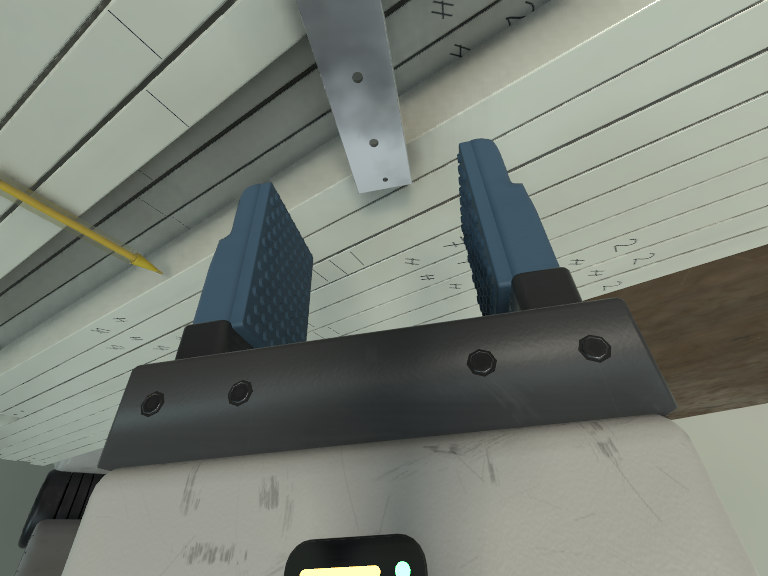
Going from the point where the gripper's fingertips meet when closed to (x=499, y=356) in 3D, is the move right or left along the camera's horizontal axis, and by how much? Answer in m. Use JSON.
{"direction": "right", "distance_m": 0.022}

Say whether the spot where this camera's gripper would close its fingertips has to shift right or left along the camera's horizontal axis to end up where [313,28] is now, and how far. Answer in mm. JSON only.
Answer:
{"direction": "left", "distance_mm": 18}

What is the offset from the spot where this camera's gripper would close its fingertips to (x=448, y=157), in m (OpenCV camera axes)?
(0.031, -0.030, 0.038)

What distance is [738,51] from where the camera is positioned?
13.6cm

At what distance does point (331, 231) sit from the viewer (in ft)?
0.660

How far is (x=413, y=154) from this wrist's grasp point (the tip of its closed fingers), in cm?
5.0

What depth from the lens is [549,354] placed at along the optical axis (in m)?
0.061

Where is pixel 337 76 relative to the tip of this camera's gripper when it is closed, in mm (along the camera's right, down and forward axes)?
(-13, -43, -3)

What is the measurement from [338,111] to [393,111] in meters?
0.020

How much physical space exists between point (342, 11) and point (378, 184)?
6.4 cm

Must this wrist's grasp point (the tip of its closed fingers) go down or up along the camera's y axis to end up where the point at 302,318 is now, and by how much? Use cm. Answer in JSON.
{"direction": "down", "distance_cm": 3.7}

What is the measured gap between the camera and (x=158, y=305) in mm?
250

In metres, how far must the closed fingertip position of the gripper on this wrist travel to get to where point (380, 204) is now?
0.060

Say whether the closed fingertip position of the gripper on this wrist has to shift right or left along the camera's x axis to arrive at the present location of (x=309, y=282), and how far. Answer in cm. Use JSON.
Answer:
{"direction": "left", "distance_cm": 2.4}

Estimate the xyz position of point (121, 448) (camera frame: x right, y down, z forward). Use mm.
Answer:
(-47, 28, 67)

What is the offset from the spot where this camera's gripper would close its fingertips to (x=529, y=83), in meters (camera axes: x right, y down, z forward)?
(0.058, -0.050, 0.013)

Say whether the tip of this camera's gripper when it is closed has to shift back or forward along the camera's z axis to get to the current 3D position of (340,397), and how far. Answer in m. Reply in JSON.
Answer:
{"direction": "back", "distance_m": 0.064}

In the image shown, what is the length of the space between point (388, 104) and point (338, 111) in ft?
0.059

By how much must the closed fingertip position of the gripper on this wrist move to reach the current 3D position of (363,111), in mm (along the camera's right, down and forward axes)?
(-4, -36, 7)

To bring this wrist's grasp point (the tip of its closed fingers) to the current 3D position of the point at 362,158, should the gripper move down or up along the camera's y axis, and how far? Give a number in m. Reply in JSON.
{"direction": "up", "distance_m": 0.025}
